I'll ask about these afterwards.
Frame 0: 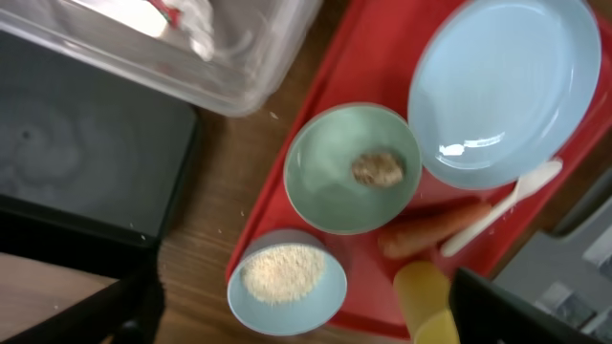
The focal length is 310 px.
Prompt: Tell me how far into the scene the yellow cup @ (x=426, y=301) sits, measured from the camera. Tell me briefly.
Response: Somewhere near 31.4 cm.

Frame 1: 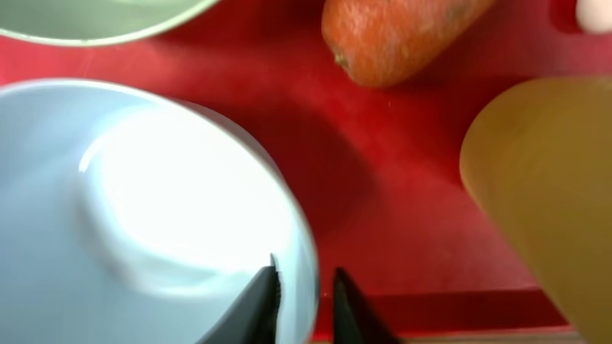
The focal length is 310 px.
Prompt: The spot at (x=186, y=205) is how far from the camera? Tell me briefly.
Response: The spot at (x=186, y=205) sits about 12.8 cm away.

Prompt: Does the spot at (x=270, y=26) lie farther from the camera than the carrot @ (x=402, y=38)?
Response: yes

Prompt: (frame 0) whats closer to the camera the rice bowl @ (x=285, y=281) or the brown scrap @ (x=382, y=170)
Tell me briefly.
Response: The brown scrap, by the look of it.

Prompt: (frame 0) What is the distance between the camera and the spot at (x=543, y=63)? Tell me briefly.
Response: Its depth is about 28.9 cm.

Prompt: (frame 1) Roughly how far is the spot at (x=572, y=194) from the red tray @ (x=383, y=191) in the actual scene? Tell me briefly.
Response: It's about 7.7 cm.

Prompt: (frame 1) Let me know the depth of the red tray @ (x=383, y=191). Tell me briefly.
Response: Depth: 13.9 cm.

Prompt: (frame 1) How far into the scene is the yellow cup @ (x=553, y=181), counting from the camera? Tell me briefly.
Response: About 7.1 cm from the camera.

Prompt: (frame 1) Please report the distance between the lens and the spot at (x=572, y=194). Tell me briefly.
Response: Looks like 6.5 cm.

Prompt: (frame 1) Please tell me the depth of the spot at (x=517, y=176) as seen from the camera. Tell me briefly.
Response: The depth is 8.5 cm.

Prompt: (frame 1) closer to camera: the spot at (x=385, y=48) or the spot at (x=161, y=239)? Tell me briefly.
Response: It looks like the spot at (x=385, y=48) is nearer.

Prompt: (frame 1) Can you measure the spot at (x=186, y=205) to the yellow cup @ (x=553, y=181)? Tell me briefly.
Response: It's about 12.2 cm.

